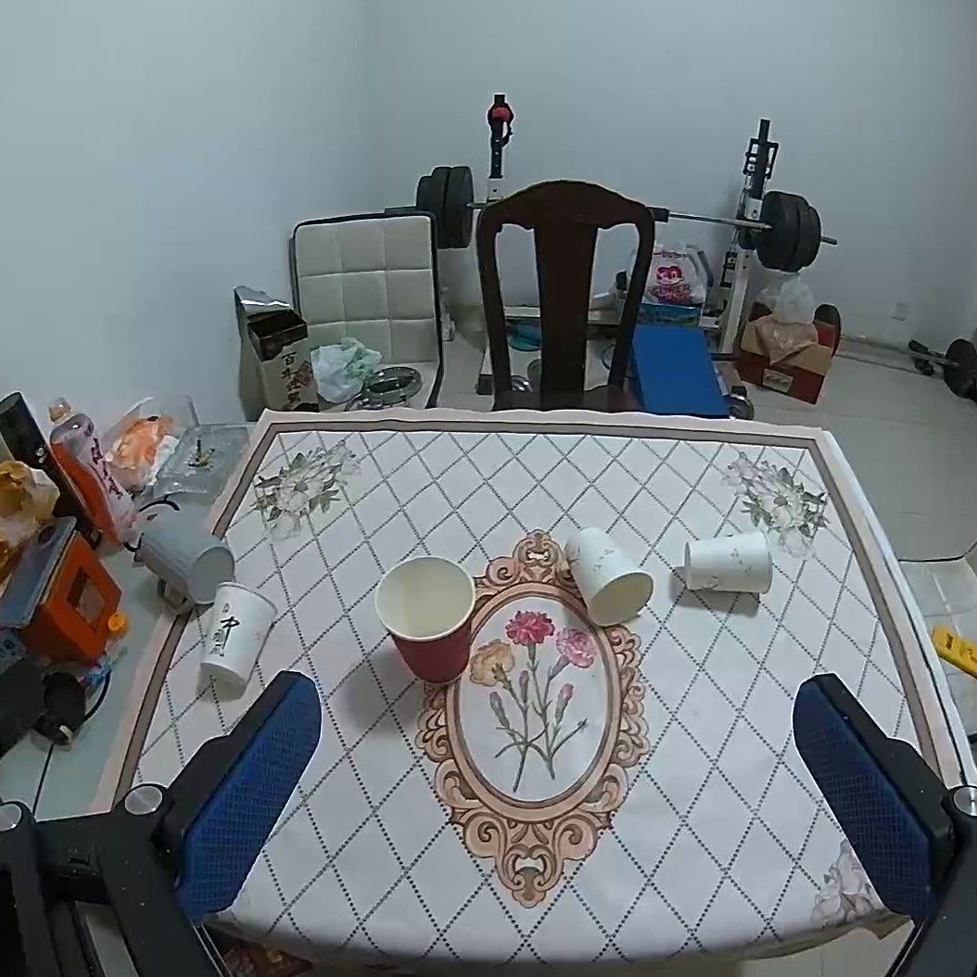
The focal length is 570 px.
- Is pulling the large white paper cup near [243, 614] to the right in the photo a way to move it away from the smaller white cup near [614, 585]?
= no
- Which side of the large white paper cup near [243, 614] is the midpoint between the large white paper cup near [243, 614] and the red paper cup near [423, 597], right or left?
= right
- Which direction, right or left in the image, do you nudge the smaller white cup near [614, 585] to move it nearer the red paper cup near [423, 597]?
= left
